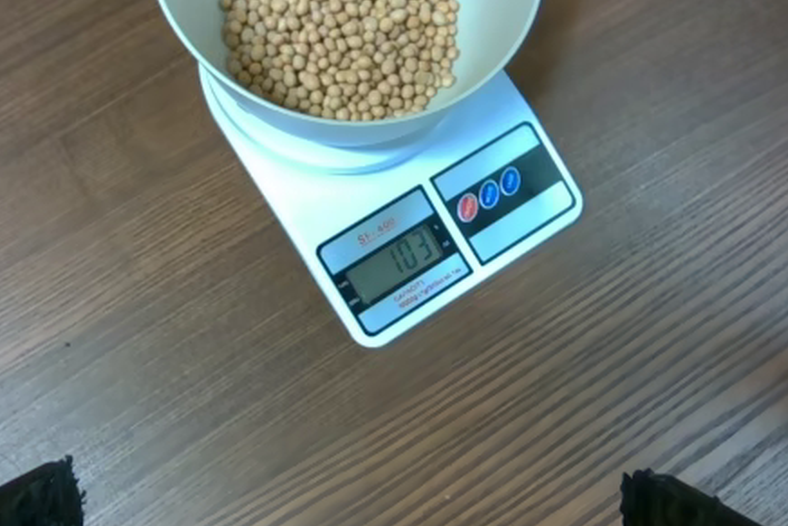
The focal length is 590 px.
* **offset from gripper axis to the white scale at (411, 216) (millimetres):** right: 24, down: 30
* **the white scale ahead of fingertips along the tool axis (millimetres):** 229
